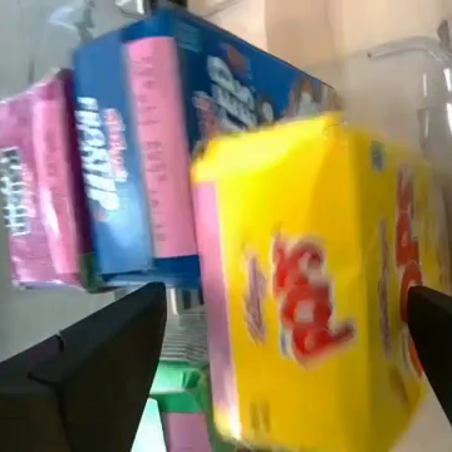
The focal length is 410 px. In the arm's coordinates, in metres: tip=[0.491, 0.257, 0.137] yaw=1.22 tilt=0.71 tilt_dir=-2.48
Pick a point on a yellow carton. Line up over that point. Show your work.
Yellow carton: pixel (322, 276)
Where the gripper would land: (288, 300)
Error right in the image ≈ 0.023 m
Error up in the image ≈ 0.010 m
Image right, in the arm's axes = (cos(yaw), sin(yaw)) = (cos(1.22), sin(1.22)) = (0.344, 0.939)
Image up, in the arm's axes = (-sin(yaw), cos(yaw)) = (-0.939, 0.344)
Move = error right · image right + error up · image up = 0.023 · (0.344, 0.939) + 0.010 · (-0.939, 0.344) = (-0.001, 0.025) m
New position = tip + move = (0.491, 0.257) + (-0.001, 0.025) = (0.490, 0.282) m
Length of the move = √((-0.001)² + 0.025²) = 0.025 m
Lined up already (within 0.02 m)? 0.025 ≥ 0.02, so no
